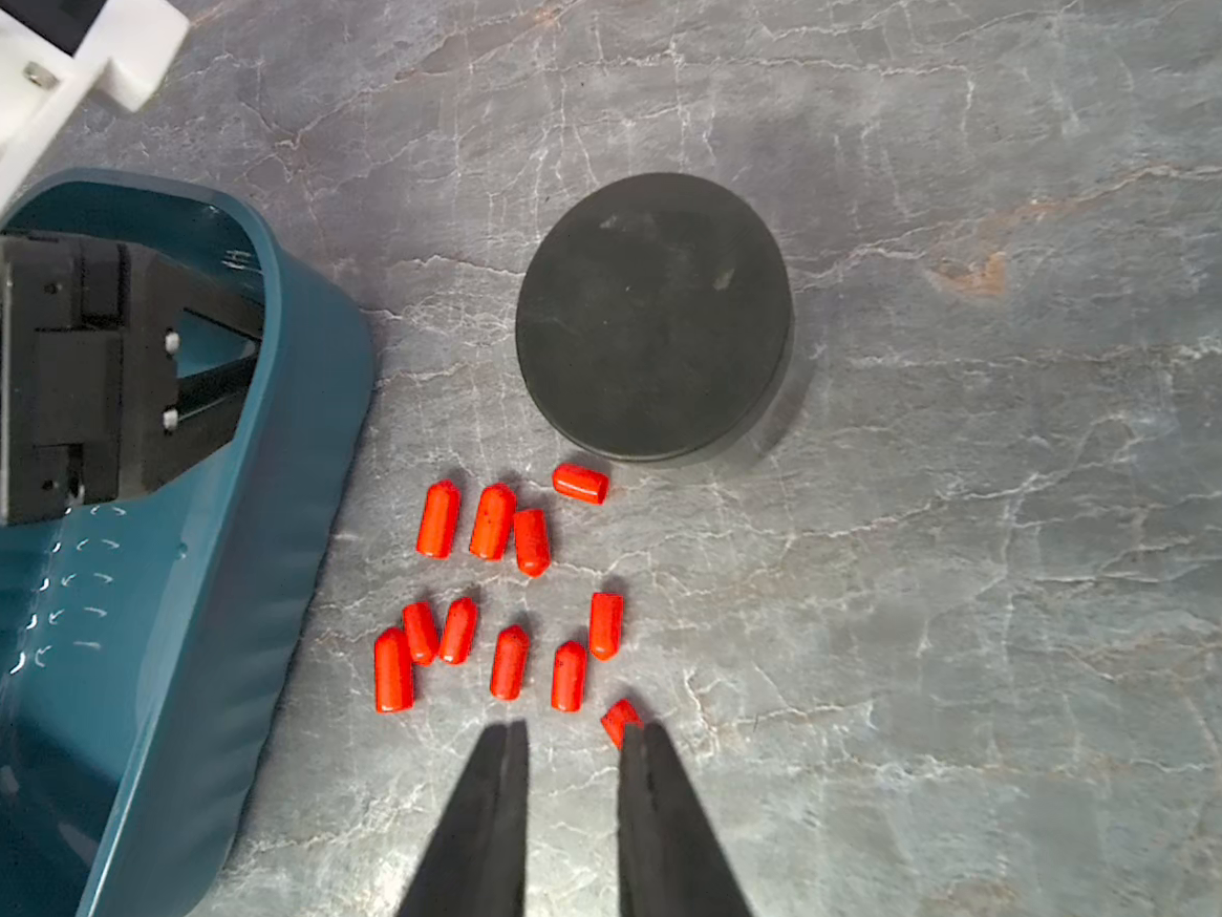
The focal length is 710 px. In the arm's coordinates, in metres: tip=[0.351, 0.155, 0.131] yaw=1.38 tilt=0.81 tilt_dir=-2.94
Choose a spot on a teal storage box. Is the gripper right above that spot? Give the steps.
Teal storage box: pixel (39, 720)
Spot straight below the gripper: (722, 670)
Error right in the picture ≈ -0.284 m
Error up in the picture ≈ -0.033 m
Picture right, in the arm's axes = (cos(yaw), sin(yaw)) = (cos(1.38), sin(1.38)) = (0.190, 0.982)
Picture up, in the arm's axes = (-sin(yaw), cos(yaw)) = (-0.982, 0.190)
Move = error right × picture right + error up × picture up = -0.284 × (0.190, 0.982) + (-0.033) × (-0.982, 0.190) = (-0.022, -0.285) m
Goal = tip + move = (0.351, 0.155) + (-0.022, -0.285) = (0.329, -0.130) m
Length of the move = √((-0.022)² + (-0.285)²) = 0.286 m
Lined up (within 0.02 m)? 0.286 ≥ 0.02, so no
